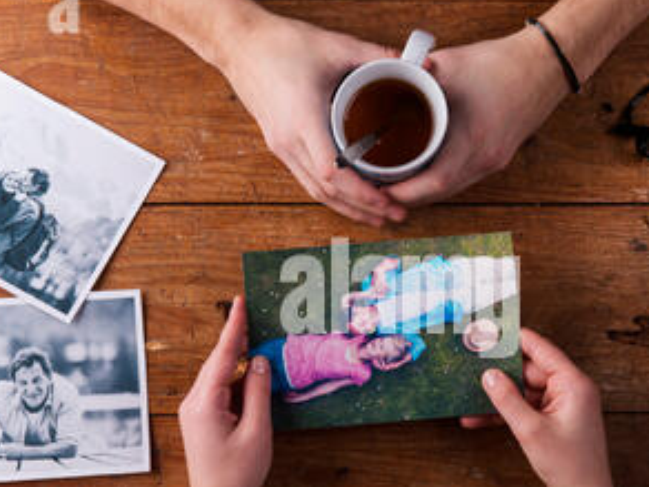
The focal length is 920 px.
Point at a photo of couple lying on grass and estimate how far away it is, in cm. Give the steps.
Pixel: (383, 328)
Opposite edges: (252, 343), (516, 312)
Apparent span = √((516 − 252)² + (343 − 312)²) = 266 px
Actual span ≈ 18.6 cm
Distance = focal length × actual span ÷ apparent span = 920 × 18.6 ÷ 266 = 64.3 cm
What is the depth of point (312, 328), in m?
0.64
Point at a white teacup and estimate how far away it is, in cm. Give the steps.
Pixel: (407, 76)
Opposite edges: (374, 181), (416, 32)
Apparent span = √((416 − 374)² + (181 − 32)²) = 155 px
Actual span ≈ 9.7 cm
Distance = focal length × actual span ÷ apparent span = 920 × 9.7 ÷ 155 = 57.6 cm
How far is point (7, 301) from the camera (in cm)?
65.1
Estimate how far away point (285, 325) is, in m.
0.64
